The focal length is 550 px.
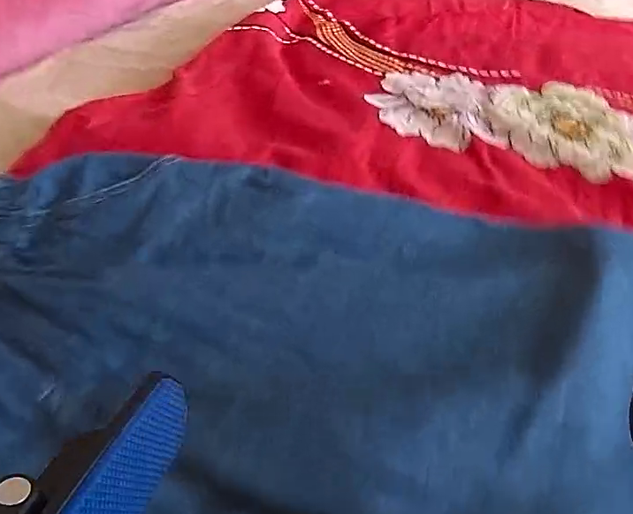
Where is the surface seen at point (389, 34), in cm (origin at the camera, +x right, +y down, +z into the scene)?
(6.1, -19.7, 45.2)

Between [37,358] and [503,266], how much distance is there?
227 mm

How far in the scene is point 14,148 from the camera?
405mm

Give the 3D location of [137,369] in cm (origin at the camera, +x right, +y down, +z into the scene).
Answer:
(-8.0, 4.9, 22.9)

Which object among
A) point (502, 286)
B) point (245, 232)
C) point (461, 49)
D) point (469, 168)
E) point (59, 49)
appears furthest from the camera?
point (59, 49)

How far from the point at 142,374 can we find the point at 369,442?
4.10 inches

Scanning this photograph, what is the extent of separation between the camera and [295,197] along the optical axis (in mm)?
275

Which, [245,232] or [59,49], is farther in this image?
[59,49]

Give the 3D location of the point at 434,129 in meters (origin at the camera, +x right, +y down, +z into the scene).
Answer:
(0.078, -0.086, 0.353)

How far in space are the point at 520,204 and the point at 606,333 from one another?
0.335 ft

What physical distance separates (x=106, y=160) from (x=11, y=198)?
7.0 centimetres

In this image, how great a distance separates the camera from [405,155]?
1.056ft

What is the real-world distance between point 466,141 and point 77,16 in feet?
1.51

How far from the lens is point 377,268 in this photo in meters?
0.25

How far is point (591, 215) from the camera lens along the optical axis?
0.920ft

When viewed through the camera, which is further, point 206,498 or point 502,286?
point 502,286

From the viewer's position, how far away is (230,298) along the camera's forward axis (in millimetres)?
241

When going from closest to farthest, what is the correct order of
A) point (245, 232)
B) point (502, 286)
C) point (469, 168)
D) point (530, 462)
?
1. point (530, 462)
2. point (502, 286)
3. point (245, 232)
4. point (469, 168)

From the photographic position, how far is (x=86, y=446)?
8.7 centimetres

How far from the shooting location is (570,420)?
0.19 m

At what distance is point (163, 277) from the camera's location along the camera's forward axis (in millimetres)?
251

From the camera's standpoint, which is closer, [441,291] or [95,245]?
[441,291]

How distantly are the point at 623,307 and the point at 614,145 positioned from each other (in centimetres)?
16.3
